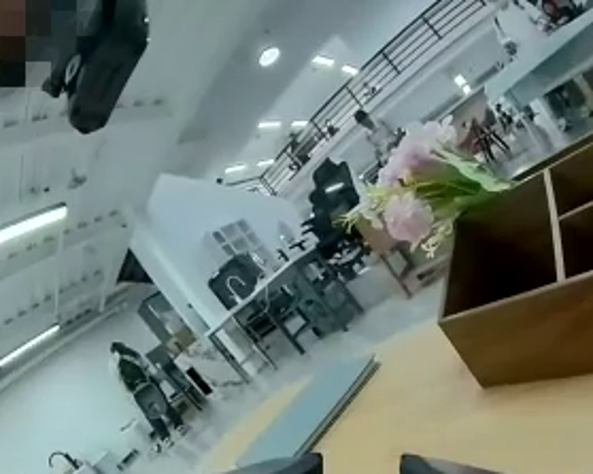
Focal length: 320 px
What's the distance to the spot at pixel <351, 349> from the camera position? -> 2.07 metres.
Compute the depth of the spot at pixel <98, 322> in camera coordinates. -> 5.22 metres.
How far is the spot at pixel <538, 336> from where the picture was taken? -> 0.15 metres.
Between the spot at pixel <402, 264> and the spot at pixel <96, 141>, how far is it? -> 2.98 metres.
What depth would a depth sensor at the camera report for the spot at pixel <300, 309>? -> 3.03 metres.
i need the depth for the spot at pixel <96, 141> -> 2.89 metres.
